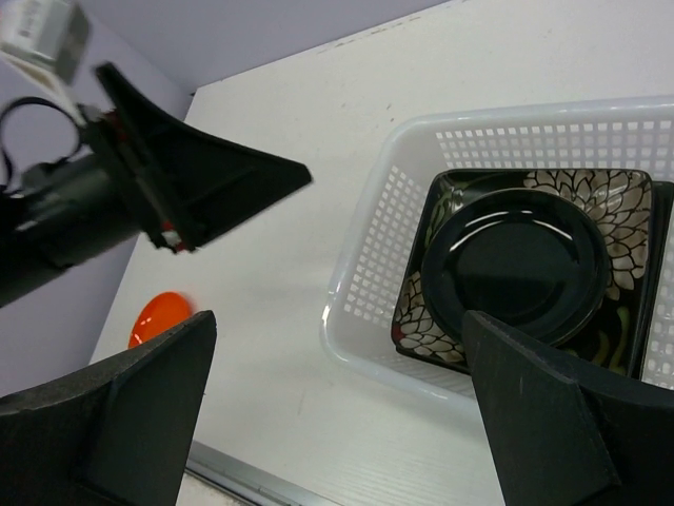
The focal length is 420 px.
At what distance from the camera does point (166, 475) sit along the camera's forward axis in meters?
0.11

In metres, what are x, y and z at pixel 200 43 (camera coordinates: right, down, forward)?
(-0.292, -0.437, 0.846)

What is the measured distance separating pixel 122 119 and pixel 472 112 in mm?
306

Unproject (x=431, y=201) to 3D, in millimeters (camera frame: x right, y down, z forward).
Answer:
(91, -55, 422)

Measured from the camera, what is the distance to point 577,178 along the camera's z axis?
356 millimetres

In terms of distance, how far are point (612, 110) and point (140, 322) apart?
0.72m

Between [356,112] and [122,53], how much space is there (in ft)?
1.96

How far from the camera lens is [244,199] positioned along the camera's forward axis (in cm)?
23.9

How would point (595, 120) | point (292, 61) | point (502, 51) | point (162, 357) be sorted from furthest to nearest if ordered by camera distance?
point (292, 61)
point (502, 51)
point (595, 120)
point (162, 357)

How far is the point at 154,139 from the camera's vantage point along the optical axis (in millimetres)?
217

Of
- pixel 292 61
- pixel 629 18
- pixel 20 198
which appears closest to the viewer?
pixel 20 198

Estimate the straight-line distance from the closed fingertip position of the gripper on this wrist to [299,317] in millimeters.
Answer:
405

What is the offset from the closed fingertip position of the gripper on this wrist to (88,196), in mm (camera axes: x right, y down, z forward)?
(-141, -57, 83)

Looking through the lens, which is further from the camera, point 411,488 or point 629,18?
point 629,18

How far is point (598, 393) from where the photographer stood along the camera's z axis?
0.07 metres

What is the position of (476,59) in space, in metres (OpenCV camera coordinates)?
(0.180, -0.262, 0.550)

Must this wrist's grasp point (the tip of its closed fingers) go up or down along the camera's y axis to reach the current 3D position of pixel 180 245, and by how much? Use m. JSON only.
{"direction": "up", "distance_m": 0.029}

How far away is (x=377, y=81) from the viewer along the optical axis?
64.0cm

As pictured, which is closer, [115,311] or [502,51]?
[502,51]

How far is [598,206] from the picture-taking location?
1.142 ft

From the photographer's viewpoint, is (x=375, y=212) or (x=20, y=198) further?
(x=375, y=212)

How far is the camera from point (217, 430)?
551 mm

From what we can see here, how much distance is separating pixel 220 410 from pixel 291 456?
138 mm

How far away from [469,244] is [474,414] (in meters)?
0.15

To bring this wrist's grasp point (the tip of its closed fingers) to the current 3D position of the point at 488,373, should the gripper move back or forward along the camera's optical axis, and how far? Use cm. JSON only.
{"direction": "back", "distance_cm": 2.5}

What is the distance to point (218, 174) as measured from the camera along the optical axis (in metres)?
0.23

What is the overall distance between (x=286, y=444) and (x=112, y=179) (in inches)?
14.96
